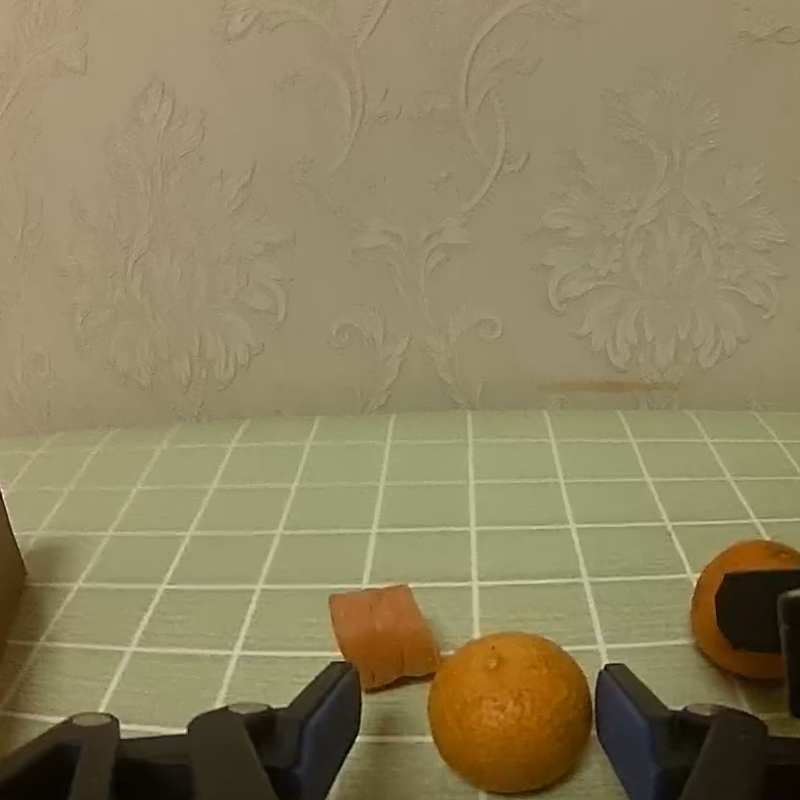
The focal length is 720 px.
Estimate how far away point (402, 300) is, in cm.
36.2
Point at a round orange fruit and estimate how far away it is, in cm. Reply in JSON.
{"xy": [508, 708], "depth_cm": 15.7}
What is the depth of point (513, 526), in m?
0.276
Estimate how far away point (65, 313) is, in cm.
34.9
